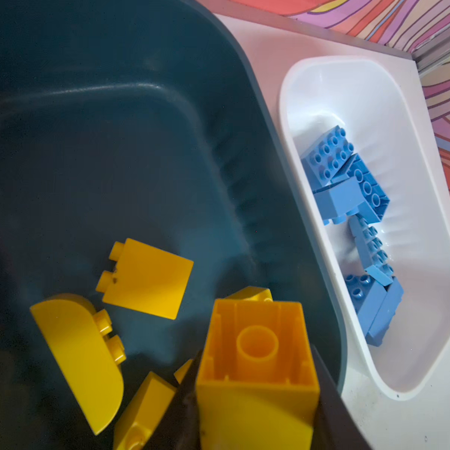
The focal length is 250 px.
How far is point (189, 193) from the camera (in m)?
0.187
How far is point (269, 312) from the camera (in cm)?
9.0
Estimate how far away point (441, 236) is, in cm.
25.1
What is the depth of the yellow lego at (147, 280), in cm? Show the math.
Real size ≈ 3.9 cm
Edge pixels: (114, 269), (183, 293)
Size in pixels = √((183 - 114)² + (293 - 269)²) = 73 px
Distance = focal length · real size / size in pixels = 250 · 3.9 / 73 = 13.4 cm
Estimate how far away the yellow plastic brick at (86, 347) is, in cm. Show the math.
Real size ≈ 6.0 cm
Edge pixels: (59, 294), (118, 408)
Size in pixels = √((118 - 59)² + (408 - 294)²) = 128 px
Distance = focal length · real size / size in pixels = 250 · 6.0 / 128 = 11.7 cm
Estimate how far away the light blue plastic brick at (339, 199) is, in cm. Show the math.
Real size ≈ 2.4 cm
Edge pixels: (334, 184), (346, 218)
Size in pixels = √((346 - 334)² + (218 - 184)²) = 36 px
Distance = focal length · real size / size in pixels = 250 · 2.4 / 36 = 16.7 cm
